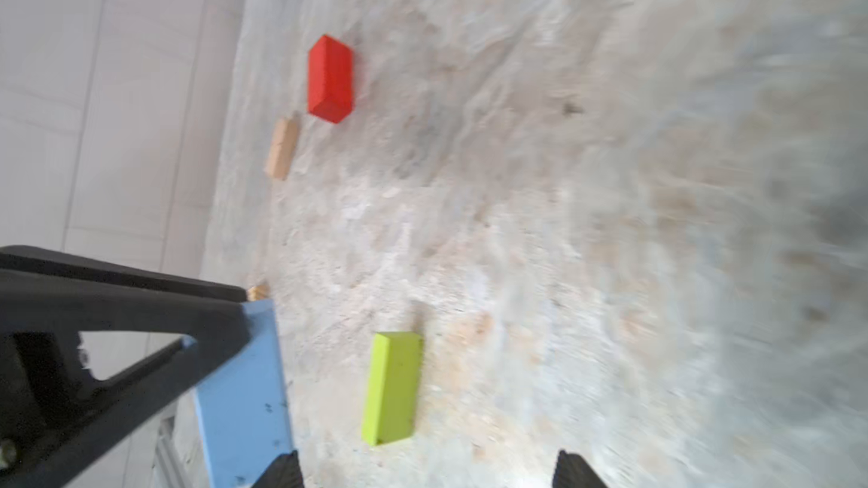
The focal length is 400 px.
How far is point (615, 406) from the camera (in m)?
0.17
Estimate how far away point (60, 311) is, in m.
0.11
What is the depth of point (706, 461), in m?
0.14
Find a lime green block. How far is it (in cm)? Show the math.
Location: (394, 389)
Endpoints: (367, 386), (418, 392)
Size in pixels = sqrt((418 - 367)^2 + (392 - 386)^2) = 51 px
Physical size ≈ 3.2 cm
Depth = focal length * physical size / size in pixels = 400 * 3.2 / 51 = 25.1 cm
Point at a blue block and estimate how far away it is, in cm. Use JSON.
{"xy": [241, 400], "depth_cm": 14.2}
